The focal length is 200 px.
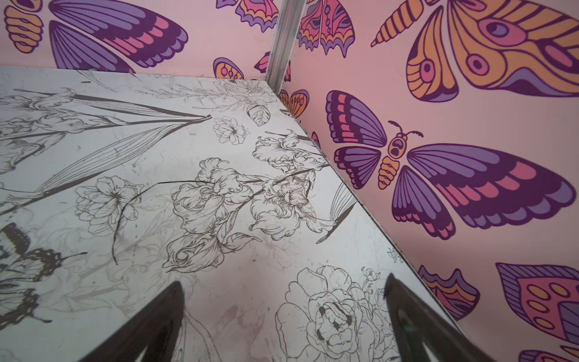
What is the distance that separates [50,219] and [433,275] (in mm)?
456

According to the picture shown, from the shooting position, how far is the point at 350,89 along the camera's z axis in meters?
0.362

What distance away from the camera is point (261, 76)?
51.5 cm

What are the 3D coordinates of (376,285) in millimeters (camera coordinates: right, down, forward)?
(107, 118, 235)

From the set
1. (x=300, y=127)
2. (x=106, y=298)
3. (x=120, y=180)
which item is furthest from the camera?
(x=300, y=127)

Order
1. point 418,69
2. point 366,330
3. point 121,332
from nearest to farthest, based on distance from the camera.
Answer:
point 121,332 < point 366,330 < point 418,69

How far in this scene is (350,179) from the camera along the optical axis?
1.308 ft

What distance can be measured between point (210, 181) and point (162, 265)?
101 mm

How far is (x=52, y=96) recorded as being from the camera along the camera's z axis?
0.264 metres

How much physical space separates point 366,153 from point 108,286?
14.36 inches

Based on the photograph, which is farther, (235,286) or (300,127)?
(300,127)

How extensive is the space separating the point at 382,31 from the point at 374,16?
0.086 ft

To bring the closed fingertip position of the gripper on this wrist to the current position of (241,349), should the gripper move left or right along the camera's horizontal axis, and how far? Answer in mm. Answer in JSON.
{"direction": "left", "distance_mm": 33}

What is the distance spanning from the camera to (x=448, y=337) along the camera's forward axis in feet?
0.203

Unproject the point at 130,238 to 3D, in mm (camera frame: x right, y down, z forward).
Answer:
(-142, 54, 189)

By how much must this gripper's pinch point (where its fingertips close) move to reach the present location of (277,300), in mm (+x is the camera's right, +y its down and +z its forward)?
(-5, 60, 99)

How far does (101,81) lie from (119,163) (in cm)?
16.8

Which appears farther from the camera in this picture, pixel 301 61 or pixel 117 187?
pixel 301 61

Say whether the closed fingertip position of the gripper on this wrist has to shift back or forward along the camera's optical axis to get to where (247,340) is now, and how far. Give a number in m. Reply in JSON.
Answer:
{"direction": "forward", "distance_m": 0.073}

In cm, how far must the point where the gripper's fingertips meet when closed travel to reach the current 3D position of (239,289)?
11.5

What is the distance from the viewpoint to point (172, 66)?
0.403 metres

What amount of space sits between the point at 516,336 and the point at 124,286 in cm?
41.7

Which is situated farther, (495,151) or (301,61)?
(301,61)

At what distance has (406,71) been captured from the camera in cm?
28.2

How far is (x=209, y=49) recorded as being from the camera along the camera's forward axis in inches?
16.31

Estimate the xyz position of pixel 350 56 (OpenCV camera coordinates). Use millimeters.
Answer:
(114, -192, 350)

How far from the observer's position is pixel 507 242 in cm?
22.9
